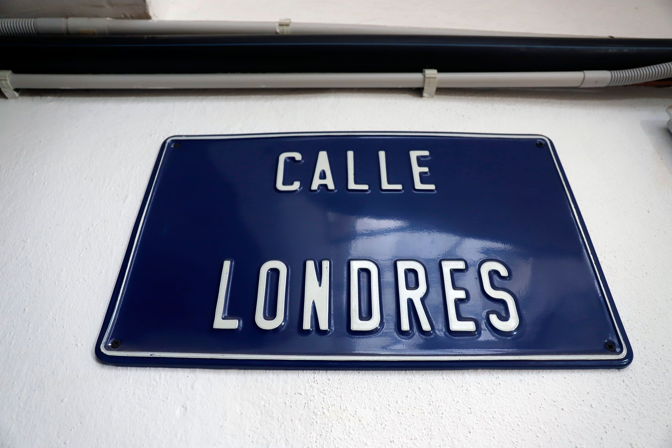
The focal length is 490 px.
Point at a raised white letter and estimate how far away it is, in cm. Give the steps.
Position in the image: (499, 296)
Edges: (488, 261), (510, 331)
Apparent span = √((510 - 488)² + (331 - 261)²) = 73 px
Real span ≈ 7.0 cm
Distance = focal length · real span / apparent span = 490 · 7.0 / 73 = 47.0 cm
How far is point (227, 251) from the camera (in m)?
0.50
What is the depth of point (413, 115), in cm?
62.0
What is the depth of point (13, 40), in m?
0.60
